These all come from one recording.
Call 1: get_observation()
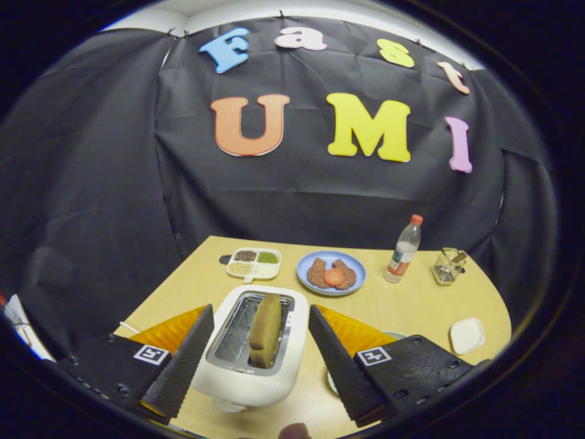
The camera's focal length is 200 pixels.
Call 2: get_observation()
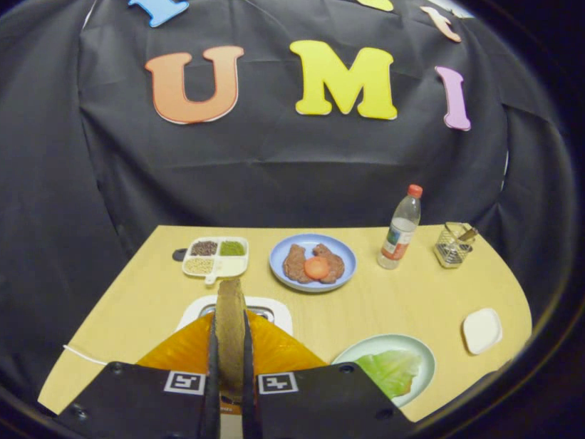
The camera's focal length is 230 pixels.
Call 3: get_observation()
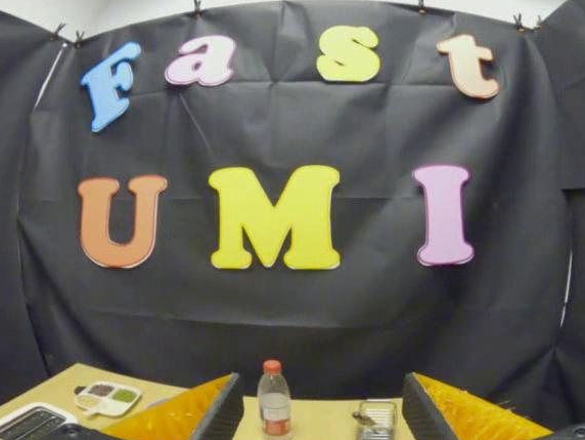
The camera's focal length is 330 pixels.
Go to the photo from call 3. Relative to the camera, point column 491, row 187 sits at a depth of 80.9 centimeters.
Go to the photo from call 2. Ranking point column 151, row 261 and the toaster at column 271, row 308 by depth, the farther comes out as point column 151, row 261.
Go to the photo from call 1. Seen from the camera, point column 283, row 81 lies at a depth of 63.0 centimeters.
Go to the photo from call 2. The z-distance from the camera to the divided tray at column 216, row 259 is 53.5 centimeters.
